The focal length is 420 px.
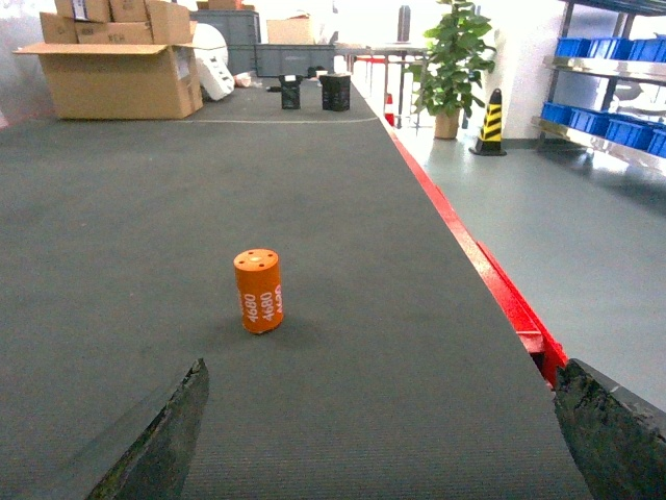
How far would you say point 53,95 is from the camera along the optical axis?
1470 millimetres

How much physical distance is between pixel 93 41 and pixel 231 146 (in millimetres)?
744

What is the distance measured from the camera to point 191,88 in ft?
5.324

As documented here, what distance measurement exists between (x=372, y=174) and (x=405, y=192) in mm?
128

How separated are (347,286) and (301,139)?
2.778ft

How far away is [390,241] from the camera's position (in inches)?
25.34

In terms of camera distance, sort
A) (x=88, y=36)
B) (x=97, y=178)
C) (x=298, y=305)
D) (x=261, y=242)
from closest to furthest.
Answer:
(x=298, y=305), (x=261, y=242), (x=97, y=178), (x=88, y=36)

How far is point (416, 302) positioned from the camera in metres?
0.491

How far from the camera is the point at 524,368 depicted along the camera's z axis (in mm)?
396

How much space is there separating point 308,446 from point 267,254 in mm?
188

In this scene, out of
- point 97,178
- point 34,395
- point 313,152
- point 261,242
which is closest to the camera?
point 34,395

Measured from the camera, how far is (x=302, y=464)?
1.030 ft

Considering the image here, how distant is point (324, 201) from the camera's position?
79.4 centimetres

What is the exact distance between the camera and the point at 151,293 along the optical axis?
19.92 inches

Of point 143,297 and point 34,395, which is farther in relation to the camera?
point 143,297

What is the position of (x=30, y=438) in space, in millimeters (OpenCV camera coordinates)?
(-241, 139, 328)

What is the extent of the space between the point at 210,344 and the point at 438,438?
235 mm

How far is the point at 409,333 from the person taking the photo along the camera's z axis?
0.441m

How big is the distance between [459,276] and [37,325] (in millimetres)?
497

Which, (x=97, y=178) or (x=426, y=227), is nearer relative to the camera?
(x=426, y=227)

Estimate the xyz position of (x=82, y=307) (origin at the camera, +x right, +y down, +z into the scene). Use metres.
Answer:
(-0.294, 0.054, 0.479)

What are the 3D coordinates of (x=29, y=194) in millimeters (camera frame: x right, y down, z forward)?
(-610, -133, 823)

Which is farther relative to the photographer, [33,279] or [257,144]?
[257,144]
